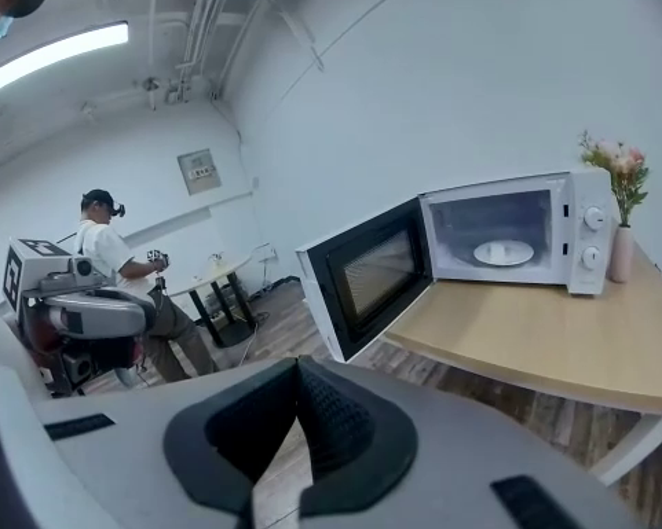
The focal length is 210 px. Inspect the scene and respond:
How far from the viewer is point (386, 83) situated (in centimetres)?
100.6

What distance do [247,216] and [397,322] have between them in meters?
2.760

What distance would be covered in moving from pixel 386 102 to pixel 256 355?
206.8 cm

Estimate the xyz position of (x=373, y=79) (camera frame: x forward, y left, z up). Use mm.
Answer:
(1037, -306, 1151)

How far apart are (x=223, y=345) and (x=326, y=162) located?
1924mm

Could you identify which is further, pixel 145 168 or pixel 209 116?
pixel 209 116

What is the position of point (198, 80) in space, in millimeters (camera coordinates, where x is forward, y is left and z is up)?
(1723, 1567, 2325)

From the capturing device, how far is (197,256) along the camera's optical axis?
7.674ft

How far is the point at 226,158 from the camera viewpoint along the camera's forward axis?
2453 millimetres

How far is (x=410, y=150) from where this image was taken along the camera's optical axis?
1.125 metres

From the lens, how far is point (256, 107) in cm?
192.8

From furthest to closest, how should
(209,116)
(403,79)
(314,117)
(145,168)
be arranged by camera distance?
(209,116) → (145,168) → (314,117) → (403,79)

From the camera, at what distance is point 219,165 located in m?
2.400

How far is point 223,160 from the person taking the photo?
7.966 feet

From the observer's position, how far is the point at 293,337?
5.627 feet

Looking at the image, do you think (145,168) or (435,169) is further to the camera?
(145,168)

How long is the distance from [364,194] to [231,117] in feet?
8.129

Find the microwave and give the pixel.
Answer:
(518, 234)
